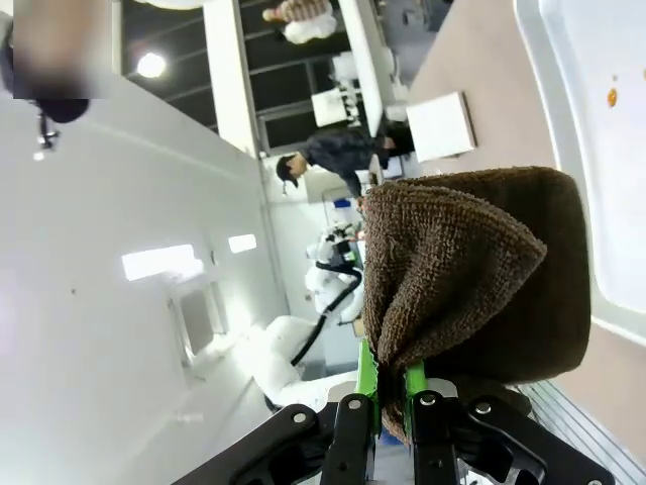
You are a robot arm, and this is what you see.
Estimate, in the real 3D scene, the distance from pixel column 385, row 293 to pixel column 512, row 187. The distance from pixel column 385, row 293 to pixel column 512, row 187 is 5 centimetres.
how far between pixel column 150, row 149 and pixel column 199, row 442 A string stretched from pixel column 150, row 149 to pixel column 199, row 442 would measure 238 centimetres.
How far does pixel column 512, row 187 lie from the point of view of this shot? Pixel column 512, row 187 sits 10 centimetres from the camera.
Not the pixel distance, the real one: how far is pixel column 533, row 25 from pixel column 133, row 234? The estimated distance from pixel column 133, row 234 to pixel column 533, row 25 is 255 centimetres.
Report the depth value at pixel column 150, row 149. Looking through the camera, pixel column 150, row 149 is about 271 centimetres away.
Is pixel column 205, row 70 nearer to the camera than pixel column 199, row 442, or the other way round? When pixel column 199, row 442 and pixel column 205, row 70 are compared by distance to the camera, the closer is pixel column 199, row 442.
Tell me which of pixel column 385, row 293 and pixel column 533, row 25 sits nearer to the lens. Between pixel column 385, row 293 and pixel column 533, row 25, the one closer to the camera is pixel column 385, row 293.
